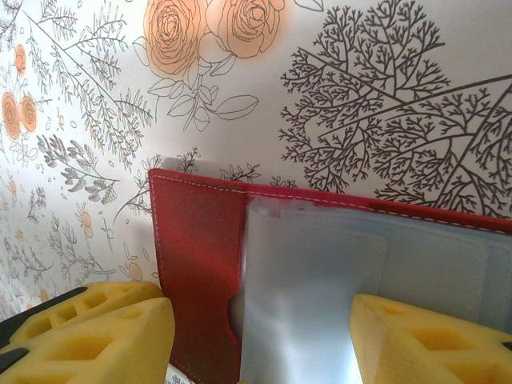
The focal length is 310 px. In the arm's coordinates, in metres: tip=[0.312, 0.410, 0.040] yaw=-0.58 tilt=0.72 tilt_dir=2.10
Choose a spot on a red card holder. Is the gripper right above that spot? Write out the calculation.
Red card holder: at (198, 210)
Going straight down, the gripper lands at: (294, 289)
Offset right in the picture ≈ -0.047 m
Offset up in the picture ≈ 0.023 m
Picture right, in the arm's axes = (cos(yaw), sin(yaw)) = (cos(-0.58), sin(-0.58)) = (0.836, -0.548)
Picture up, in the arm's axes = (-sin(yaw), cos(yaw)) = (0.548, 0.836)
Move = offset right × picture right + offset up × picture up = -0.047 × (0.836, -0.548) + 0.023 × (0.548, 0.836) = (-0.027, 0.045) m
New position = tip + move = (0.312, 0.410) + (-0.027, 0.045) = (0.285, 0.455) m
Distance to move = √((-0.027)² + 0.045²) = 0.052 m
Lined up (within 0.02 m)? 0.052 ≥ 0.02, so no
